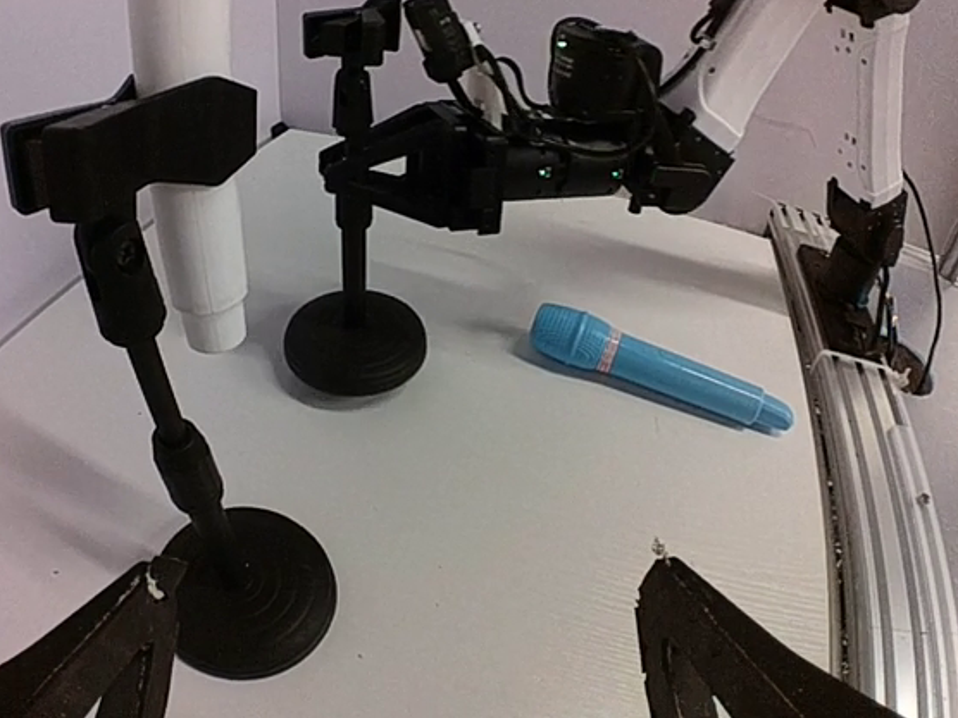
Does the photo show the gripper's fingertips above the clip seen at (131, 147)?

no

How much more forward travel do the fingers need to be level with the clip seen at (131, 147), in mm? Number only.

91

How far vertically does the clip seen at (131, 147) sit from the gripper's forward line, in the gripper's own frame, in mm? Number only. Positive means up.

63

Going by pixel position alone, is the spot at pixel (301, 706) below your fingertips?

yes

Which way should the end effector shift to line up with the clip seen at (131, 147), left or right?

left

